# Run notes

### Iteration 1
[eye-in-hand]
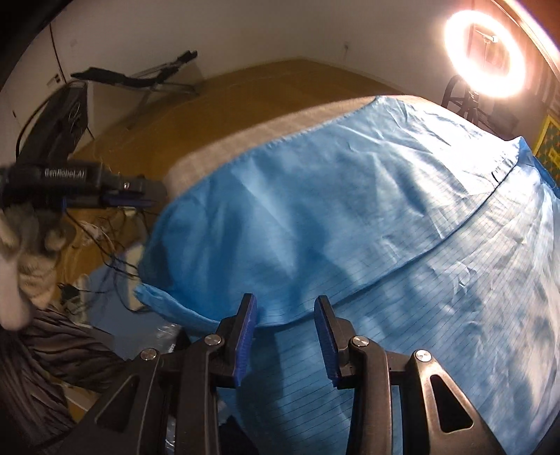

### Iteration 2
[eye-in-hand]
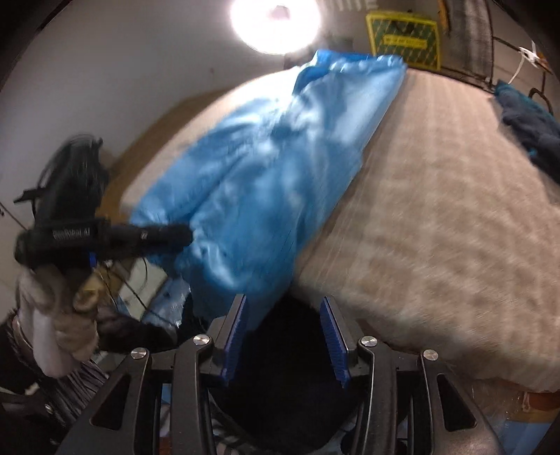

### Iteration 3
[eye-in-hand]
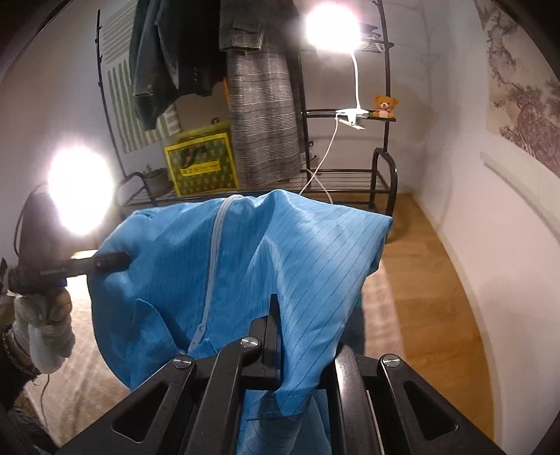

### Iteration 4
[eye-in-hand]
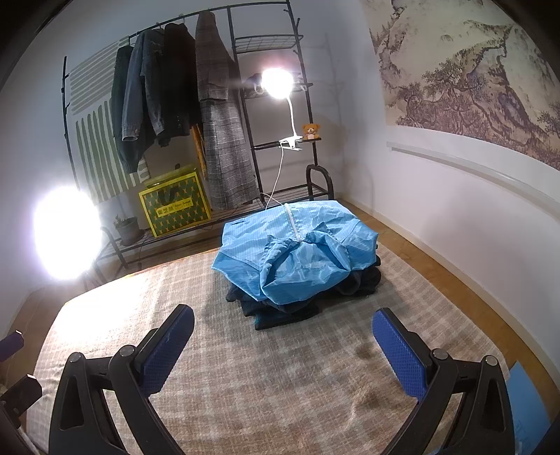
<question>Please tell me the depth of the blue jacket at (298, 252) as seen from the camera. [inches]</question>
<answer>15.9 inches</answer>
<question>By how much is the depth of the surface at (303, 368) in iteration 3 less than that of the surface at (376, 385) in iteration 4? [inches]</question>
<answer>6.2 inches</answer>
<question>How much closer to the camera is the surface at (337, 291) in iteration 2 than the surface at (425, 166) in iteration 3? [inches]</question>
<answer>33.4 inches</answer>
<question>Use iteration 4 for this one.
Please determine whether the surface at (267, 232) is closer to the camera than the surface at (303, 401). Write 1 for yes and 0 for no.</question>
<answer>0</answer>
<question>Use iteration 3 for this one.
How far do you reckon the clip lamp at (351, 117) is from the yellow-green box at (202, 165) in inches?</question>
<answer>25.3 inches</answer>
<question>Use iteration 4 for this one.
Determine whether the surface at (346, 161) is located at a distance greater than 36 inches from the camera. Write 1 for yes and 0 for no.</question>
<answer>1</answer>
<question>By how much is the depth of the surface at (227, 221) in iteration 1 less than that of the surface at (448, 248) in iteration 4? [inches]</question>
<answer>24.0 inches</answer>
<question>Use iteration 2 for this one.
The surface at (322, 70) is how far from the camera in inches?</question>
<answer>13.7 inches</answer>
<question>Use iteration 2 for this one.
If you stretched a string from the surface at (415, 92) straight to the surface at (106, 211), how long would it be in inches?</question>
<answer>76.6 inches</answer>
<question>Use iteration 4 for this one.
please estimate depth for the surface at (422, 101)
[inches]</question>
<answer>24.9 inches</answer>
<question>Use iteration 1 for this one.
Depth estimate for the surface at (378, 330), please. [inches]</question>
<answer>4.9 inches</answer>
